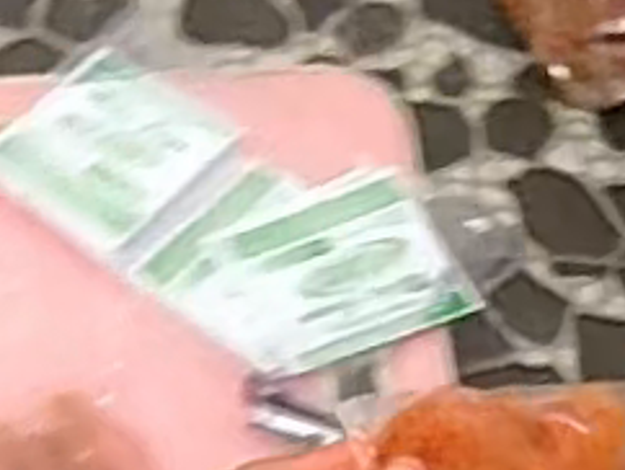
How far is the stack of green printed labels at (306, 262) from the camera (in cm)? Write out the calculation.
Edges: (169, 306), (427, 205)
Real size ≈ 13.0 cm
Apparent size = √((427 - 169)² + (306 - 205)²) = 277 px
Focal length ≈ 1440 px
Depth = focal length × real size / apparent size = 1440 × 13.0 / 277 = 67.6 cm
